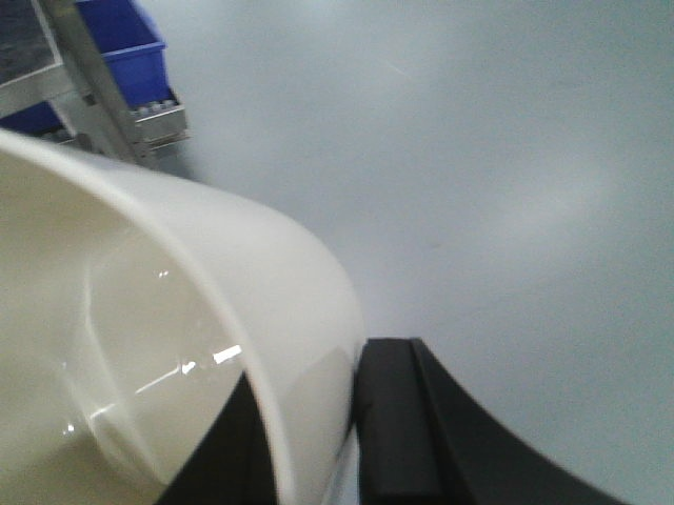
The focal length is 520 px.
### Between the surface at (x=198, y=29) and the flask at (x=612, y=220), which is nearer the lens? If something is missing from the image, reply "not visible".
not visible

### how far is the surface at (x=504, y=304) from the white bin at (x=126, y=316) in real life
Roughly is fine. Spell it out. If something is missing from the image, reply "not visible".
One hundred nineteen centimetres

